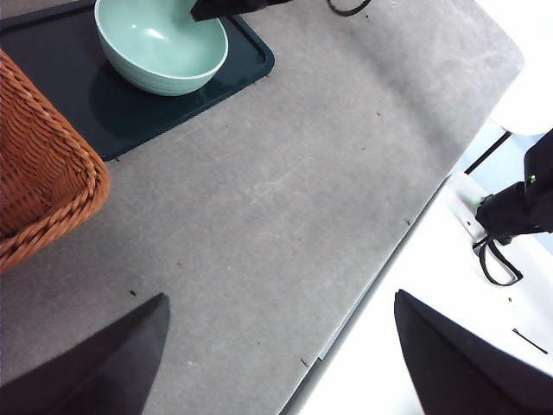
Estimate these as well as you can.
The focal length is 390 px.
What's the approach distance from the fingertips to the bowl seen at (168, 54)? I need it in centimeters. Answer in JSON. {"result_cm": 35.0}
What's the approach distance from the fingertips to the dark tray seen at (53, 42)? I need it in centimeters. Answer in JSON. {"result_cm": 29.8}
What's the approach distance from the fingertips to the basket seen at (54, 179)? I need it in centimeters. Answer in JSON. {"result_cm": 18.1}
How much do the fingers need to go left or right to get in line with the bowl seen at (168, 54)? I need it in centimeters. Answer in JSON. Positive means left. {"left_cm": 12.5}
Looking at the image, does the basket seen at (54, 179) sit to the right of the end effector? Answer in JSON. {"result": false}
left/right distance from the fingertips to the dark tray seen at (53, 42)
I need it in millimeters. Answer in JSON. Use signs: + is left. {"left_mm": 218}
